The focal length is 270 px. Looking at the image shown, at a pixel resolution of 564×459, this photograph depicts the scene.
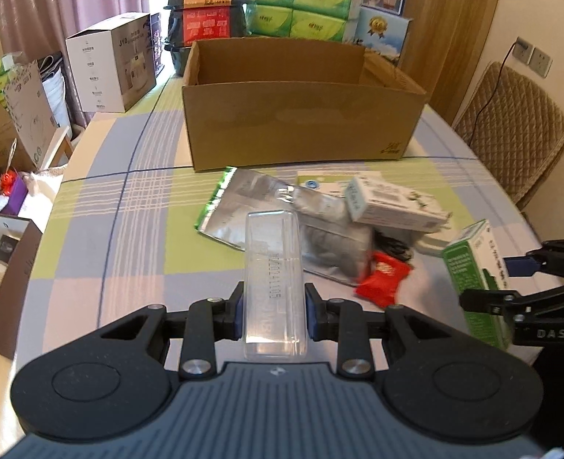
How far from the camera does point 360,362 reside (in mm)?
63

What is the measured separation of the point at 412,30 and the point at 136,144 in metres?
0.851

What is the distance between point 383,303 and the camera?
252 mm

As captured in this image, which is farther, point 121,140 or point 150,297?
point 121,140

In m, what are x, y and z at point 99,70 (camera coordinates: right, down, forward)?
(-0.342, -0.295, 0.361)

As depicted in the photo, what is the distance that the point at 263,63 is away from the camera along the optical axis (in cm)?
43.6

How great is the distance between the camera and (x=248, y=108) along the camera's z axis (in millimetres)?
295

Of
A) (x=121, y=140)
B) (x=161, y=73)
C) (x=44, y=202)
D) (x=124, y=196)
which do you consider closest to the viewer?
(x=124, y=196)

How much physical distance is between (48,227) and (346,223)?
0.383 m

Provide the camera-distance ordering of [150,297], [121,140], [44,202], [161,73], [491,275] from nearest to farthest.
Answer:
[491,275] → [150,297] → [121,140] → [161,73] → [44,202]

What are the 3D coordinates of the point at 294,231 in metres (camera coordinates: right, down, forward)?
(0.007, 0.001, 0.143)

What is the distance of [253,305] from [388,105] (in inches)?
12.92

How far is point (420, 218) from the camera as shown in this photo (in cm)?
26.5

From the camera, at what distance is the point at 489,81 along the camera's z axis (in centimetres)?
66.9

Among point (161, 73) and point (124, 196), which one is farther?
point (161, 73)

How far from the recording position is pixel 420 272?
0.293 metres

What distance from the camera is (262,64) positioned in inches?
17.21

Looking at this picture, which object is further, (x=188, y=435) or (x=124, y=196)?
(x=124, y=196)

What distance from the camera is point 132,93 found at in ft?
1.442

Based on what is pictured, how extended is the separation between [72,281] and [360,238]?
319 millimetres

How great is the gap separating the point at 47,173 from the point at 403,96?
105.9 centimetres

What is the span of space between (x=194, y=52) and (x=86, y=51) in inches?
9.31

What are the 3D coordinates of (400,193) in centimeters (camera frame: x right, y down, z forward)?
(12.5, -3.7, 26.7)
